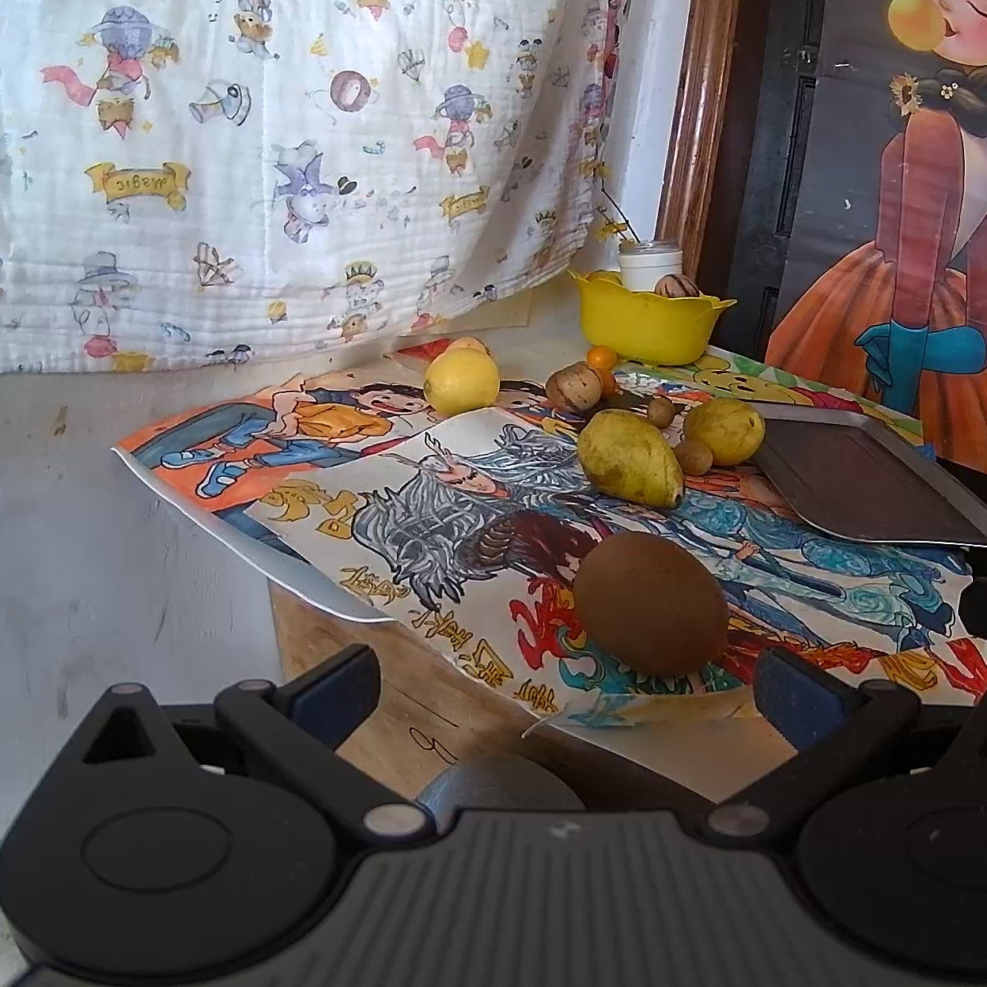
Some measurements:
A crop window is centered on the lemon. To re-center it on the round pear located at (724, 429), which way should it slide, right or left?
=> right
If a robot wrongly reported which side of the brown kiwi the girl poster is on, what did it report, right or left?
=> left
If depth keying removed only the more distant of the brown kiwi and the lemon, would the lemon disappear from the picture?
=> yes
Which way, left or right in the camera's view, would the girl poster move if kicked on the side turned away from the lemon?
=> left
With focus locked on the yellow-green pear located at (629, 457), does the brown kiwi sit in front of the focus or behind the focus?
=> in front of the focus
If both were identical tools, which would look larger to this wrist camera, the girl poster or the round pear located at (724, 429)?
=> the round pear
